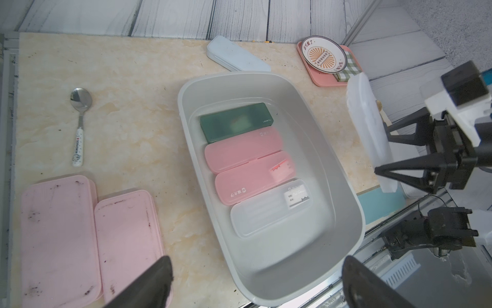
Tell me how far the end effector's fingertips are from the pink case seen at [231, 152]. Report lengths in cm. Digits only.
33.3
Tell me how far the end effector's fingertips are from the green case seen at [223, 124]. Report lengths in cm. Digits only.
37.2
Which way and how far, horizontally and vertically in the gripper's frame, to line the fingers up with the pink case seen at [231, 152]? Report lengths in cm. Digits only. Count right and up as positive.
-4.8, -8.0
